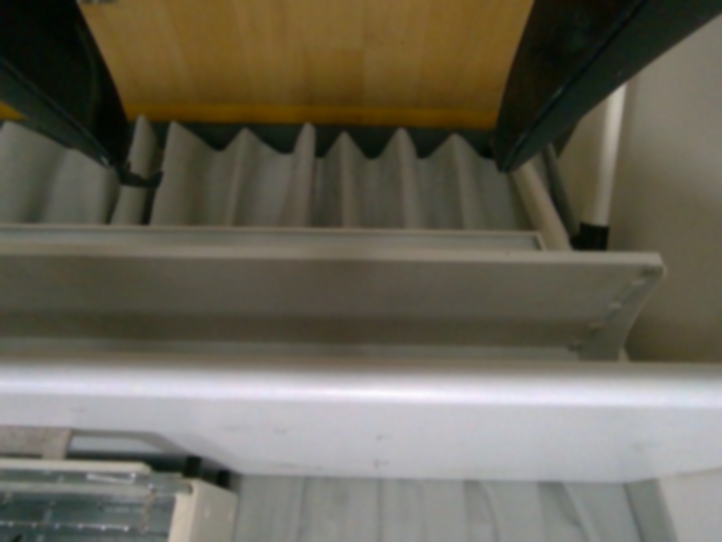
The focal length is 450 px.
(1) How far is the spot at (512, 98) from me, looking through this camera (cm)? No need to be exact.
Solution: roughly 9 cm
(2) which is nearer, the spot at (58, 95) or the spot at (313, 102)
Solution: the spot at (58, 95)
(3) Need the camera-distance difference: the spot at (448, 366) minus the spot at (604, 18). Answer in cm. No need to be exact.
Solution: roughly 24 cm
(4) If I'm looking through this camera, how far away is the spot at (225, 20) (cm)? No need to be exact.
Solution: roughly 80 cm
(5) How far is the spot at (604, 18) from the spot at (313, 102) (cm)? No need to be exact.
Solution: roughly 88 cm
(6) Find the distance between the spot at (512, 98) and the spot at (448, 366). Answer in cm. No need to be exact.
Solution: roughly 24 cm
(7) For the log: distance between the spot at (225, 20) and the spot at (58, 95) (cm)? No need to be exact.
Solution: roughly 85 cm
